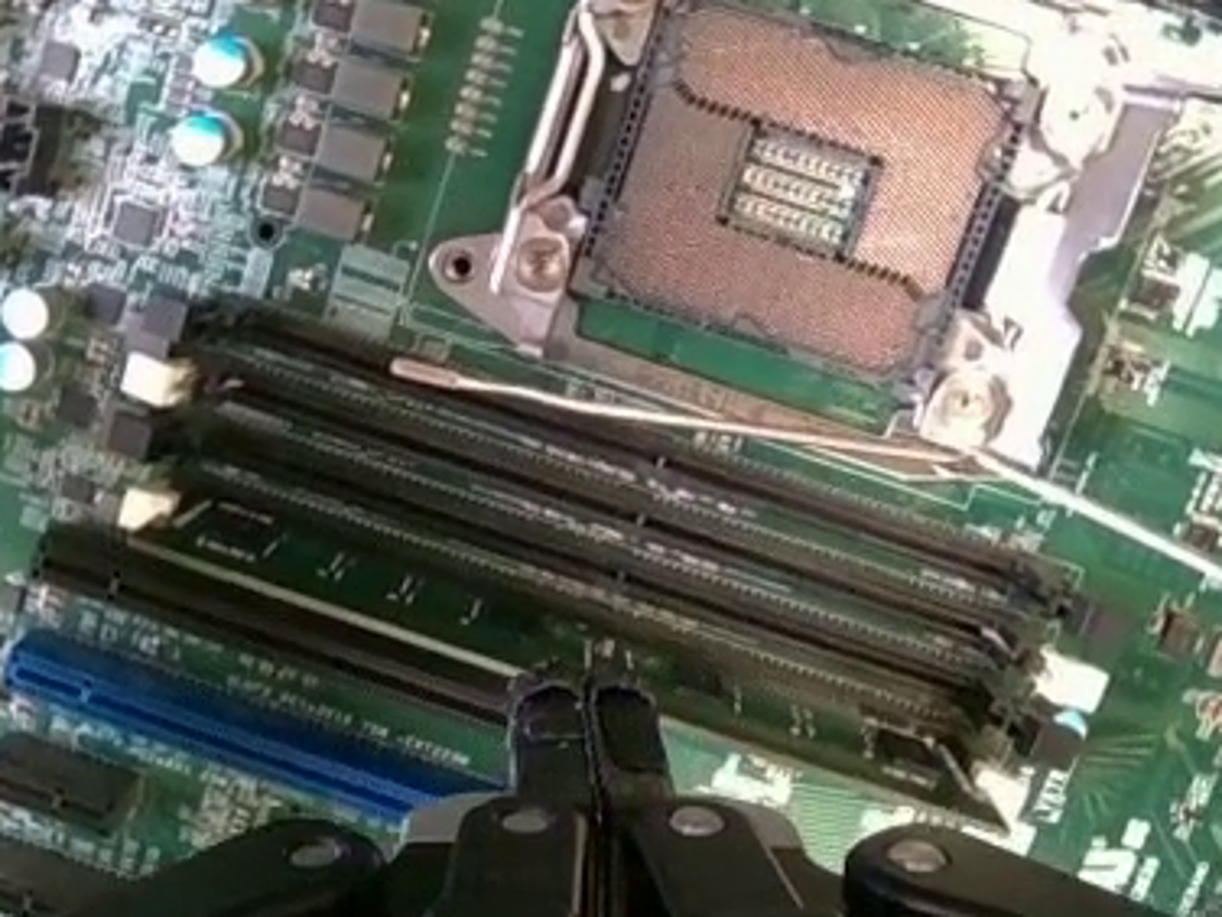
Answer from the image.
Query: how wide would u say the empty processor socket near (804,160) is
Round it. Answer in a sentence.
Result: For the empty processor socket near (804,160), the width is 6 cm.
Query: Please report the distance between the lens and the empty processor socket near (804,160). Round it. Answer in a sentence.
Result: The depth of the empty processor socket near (804,160) is 20 cm.
